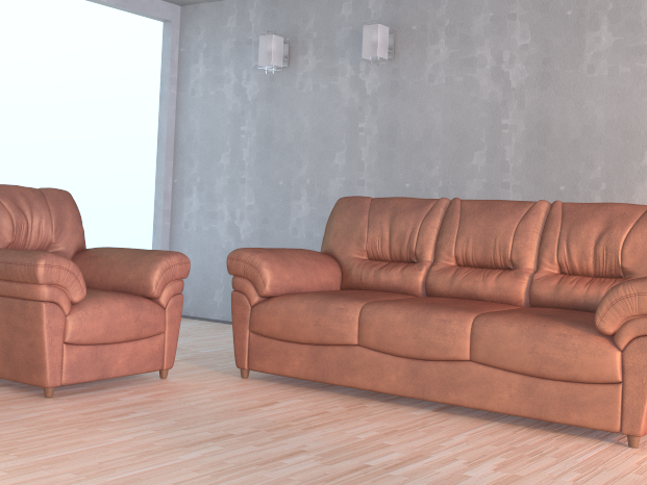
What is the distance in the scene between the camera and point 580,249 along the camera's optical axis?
173 inches

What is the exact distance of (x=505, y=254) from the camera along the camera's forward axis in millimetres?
4584

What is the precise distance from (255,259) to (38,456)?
69.9 inches

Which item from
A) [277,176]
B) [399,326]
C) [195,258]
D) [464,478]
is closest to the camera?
[464,478]

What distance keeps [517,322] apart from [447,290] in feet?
2.73

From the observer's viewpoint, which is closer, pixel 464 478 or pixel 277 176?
pixel 464 478

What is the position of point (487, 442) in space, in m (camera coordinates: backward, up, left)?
(-3.55, -0.76, -0.62)

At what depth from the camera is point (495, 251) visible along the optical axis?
182 inches

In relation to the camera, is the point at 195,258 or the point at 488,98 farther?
the point at 195,258

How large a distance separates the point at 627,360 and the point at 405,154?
9.24 ft

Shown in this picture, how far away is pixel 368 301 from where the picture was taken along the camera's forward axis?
4341 millimetres

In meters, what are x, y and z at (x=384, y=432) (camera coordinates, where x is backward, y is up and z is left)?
(-3.64, -0.74, -0.24)

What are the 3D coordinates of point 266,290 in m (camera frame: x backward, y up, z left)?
(-4.56, -0.24, 0.28)

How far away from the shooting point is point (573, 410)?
12.1ft

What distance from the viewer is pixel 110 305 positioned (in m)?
4.18

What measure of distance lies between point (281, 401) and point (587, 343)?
135cm

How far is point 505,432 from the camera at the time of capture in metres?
3.74

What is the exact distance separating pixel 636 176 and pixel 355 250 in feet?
5.45

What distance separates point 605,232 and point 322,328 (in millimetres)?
1397

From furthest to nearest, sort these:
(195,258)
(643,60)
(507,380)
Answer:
(195,258), (643,60), (507,380)

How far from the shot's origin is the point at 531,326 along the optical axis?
3.79 m

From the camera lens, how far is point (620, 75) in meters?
5.31

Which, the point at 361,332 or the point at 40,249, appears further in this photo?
the point at 40,249
